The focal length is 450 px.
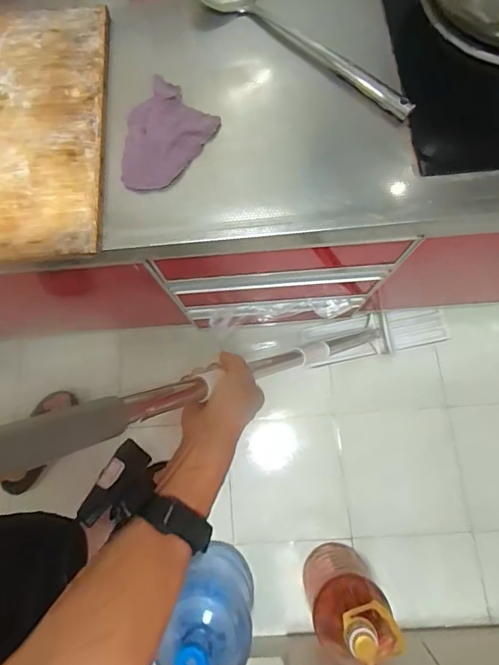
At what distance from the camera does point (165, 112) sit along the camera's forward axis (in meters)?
0.578

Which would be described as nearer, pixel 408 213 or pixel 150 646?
pixel 150 646

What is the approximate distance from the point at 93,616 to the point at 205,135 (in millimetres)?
526

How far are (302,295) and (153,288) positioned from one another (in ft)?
2.193

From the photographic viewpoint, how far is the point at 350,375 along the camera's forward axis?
1.299 metres

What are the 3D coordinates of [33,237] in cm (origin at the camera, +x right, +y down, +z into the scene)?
(-27.6, -12.3, 54.8)

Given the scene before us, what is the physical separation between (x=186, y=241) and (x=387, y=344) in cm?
87.2

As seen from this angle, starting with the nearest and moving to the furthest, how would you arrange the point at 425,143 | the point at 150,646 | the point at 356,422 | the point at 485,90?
the point at 150,646
the point at 485,90
the point at 425,143
the point at 356,422

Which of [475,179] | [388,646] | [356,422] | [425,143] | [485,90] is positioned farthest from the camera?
[356,422]

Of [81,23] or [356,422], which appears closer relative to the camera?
[81,23]

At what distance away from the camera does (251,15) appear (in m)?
0.614

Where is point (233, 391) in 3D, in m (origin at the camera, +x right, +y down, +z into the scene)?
(-0.019, 0.061, 0.497)

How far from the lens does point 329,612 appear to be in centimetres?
97.6

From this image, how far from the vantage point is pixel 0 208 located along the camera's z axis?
0.556 metres

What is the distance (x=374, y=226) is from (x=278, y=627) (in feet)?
3.414

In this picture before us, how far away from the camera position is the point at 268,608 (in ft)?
3.992

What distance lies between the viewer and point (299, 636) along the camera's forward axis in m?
1.158

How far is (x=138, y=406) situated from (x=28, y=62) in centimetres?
54.9

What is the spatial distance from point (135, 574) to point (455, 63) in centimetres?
74.0

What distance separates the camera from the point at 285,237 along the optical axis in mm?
574

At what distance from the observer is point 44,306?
139.0cm

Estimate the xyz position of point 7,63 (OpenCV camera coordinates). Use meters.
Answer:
(-0.355, -0.394, 0.593)

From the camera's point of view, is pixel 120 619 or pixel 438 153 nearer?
pixel 120 619
